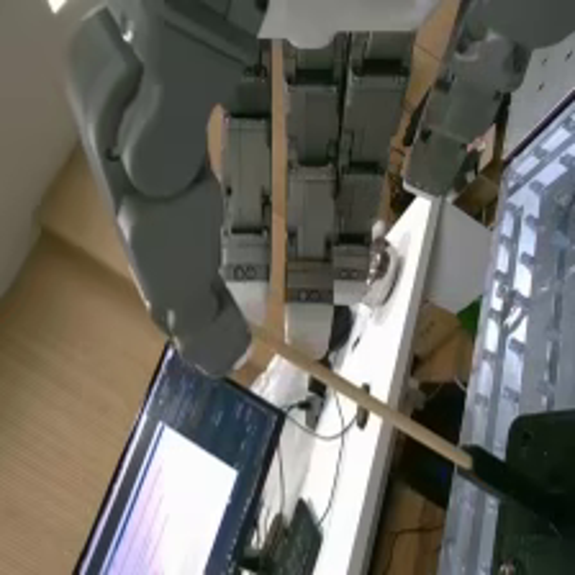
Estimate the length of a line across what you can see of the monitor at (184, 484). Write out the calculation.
Physical size ≈ 32.5 cm
Edge pixels: (122, 459), (255, 513)
Size in pixels = √((255 − 122)² + (513 − 459)²) = 144 px
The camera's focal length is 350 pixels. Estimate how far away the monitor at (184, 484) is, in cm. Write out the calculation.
Depth = focal length × physical size / size in pixels = 350 × 32.5 / 144 = 79.0 cm
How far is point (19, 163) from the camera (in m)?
2.145
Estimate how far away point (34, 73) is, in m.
2.026
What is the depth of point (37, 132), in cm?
219.3
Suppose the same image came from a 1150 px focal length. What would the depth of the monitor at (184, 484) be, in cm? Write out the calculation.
Depth = focal length × physical size / size in pixels = 1150 × 32.5 / 144 = 259.5 cm
